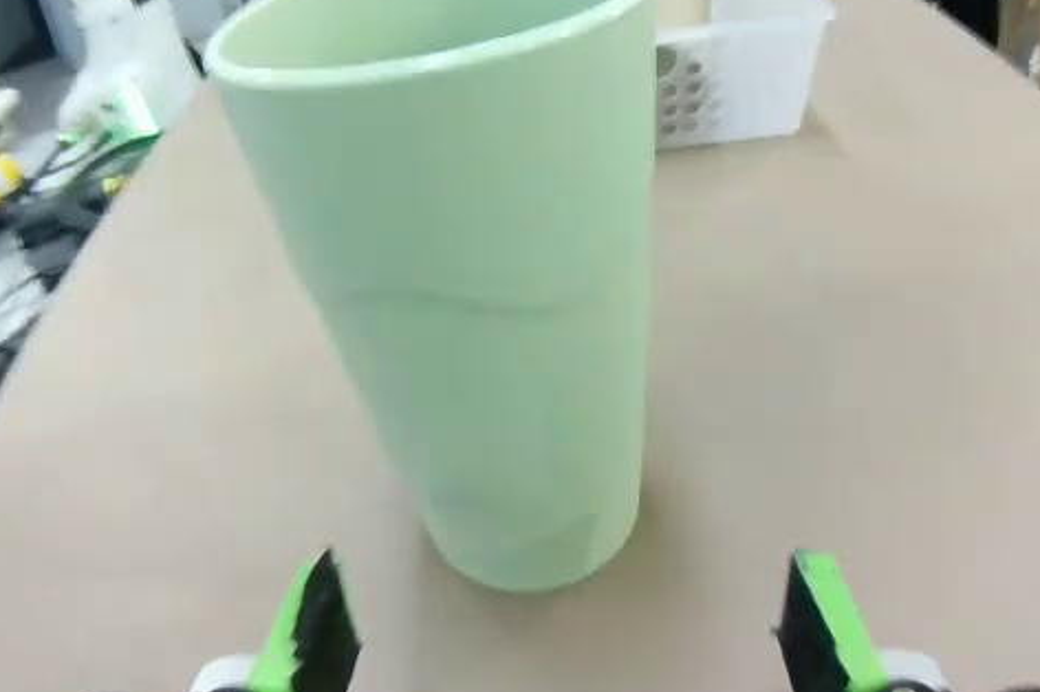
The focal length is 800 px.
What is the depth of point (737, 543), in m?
0.227
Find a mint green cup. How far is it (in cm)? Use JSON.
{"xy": [443, 102], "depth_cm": 11.3}
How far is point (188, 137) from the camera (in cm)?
50.3
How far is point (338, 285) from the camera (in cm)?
14.3
